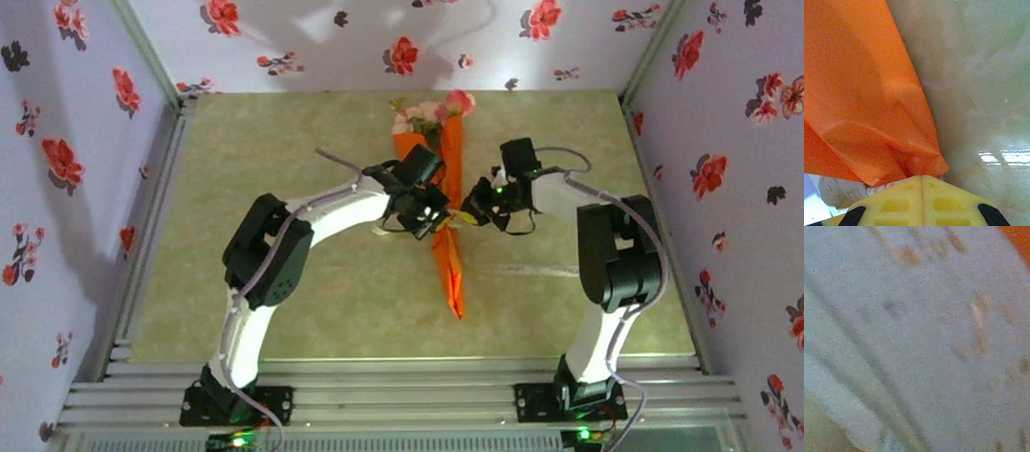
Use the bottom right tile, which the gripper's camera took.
Looking at this photo, what's the depth of point (1005, 386)? Round it.
approximately 2 inches

How far does the camera sit from the ribbon at (926, 334)? Round it.
approximately 2 inches

Find the distance between point (843, 276) and the camera. Round it.
approximately 2 inches

Distance of point (909, 307) from the lens? Round it.
approximately 2 inches

Is the camera more than 3.1 inches away from point (808, 447)? Write 1 for yes and 0 for no.
1

